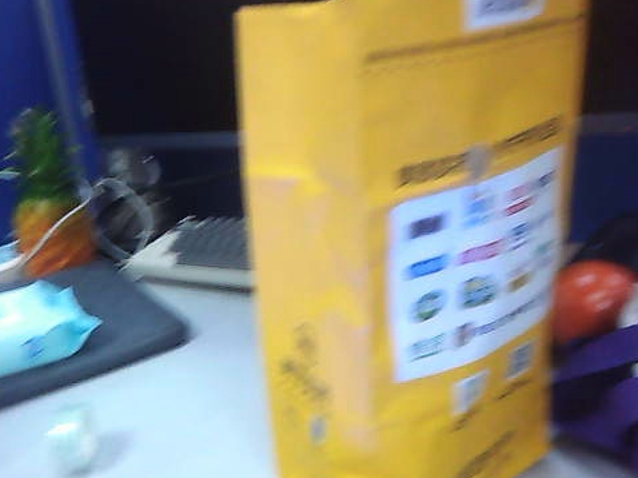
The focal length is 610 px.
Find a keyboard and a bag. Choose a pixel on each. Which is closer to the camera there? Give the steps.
Keyboard: at (203, 253), depth ≈ 76.6 cm
Bag: at (410, 110), depth ≈ 23.7 cm
Depths: 23.7 < 76.6
Closer: bag
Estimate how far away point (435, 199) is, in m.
0.257
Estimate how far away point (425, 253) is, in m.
0.265
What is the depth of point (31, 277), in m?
0.803
